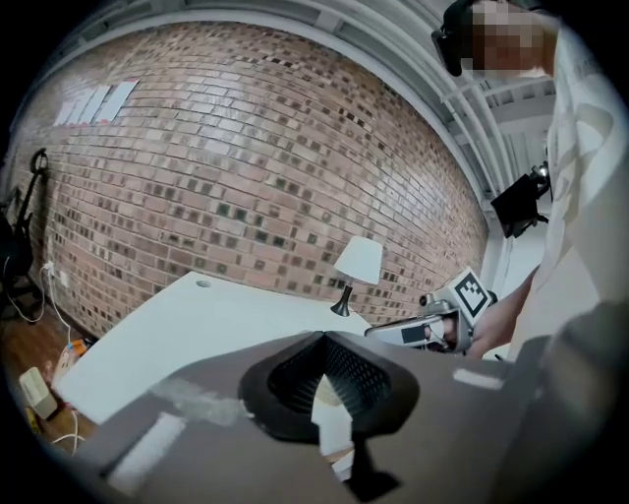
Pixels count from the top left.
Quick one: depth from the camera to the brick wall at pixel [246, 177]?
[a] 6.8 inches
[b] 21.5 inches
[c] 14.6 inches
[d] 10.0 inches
b
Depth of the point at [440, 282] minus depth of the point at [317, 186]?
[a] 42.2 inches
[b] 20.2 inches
b
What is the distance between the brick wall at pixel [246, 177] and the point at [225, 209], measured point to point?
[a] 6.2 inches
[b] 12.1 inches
a
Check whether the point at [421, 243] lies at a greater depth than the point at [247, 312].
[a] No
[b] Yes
b
